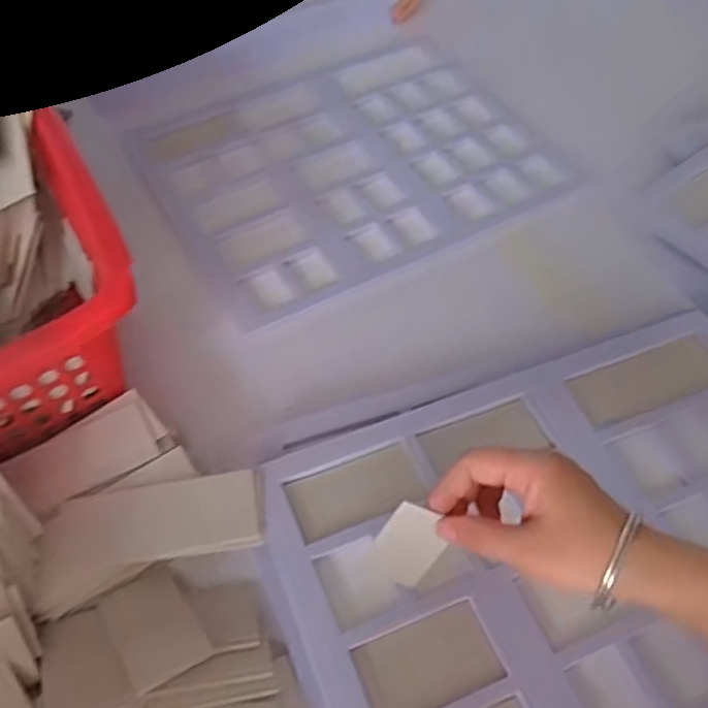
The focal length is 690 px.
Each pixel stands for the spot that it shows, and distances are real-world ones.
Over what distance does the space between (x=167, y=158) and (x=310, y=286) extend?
25.4 centimetres

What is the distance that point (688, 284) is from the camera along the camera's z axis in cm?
67.4

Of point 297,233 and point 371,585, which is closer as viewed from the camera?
point 371,585

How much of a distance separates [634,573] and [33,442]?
44.0 cm

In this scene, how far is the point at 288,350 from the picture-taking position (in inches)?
25.19

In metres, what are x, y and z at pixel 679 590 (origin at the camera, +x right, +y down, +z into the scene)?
(0.169, 0.123, 0.360)

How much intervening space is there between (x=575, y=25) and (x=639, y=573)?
3.874ft

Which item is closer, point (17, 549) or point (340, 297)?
point (17, 549)

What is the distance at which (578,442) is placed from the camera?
55.6 cm

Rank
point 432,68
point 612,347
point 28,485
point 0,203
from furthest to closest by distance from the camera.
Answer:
point 432,68, point 612,347, point 0,203, point 28,485

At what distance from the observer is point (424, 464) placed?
543 mm

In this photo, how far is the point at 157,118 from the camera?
0.86 metres

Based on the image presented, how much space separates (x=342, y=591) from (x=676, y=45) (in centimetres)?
107.6

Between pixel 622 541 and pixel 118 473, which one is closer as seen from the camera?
pixel 622 541

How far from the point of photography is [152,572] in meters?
0.52

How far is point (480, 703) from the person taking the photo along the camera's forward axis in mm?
439

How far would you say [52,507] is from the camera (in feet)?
1.66

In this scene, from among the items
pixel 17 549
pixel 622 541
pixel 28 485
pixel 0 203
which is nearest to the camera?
pixel 622 541

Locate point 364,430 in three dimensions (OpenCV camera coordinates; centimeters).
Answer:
(0.9, 6.2, 56.1)

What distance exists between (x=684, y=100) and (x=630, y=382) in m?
0.78

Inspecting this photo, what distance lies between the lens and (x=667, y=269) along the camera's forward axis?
687 mm

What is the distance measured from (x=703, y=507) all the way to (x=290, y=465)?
312 millimetres

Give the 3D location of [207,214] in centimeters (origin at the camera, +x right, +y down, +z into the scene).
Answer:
(-15.9, -15.2, 75.5)
